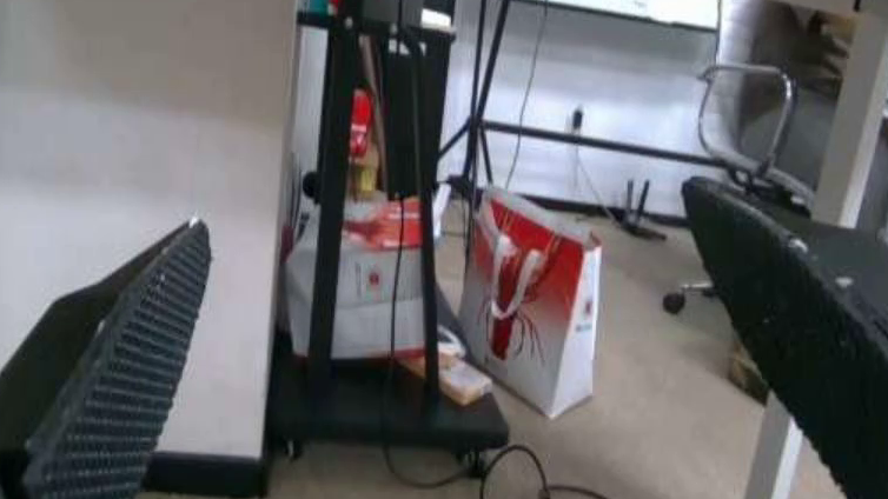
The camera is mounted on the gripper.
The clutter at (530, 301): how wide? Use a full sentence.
The clutter at (530, 301) has a width of 1.0 ft.
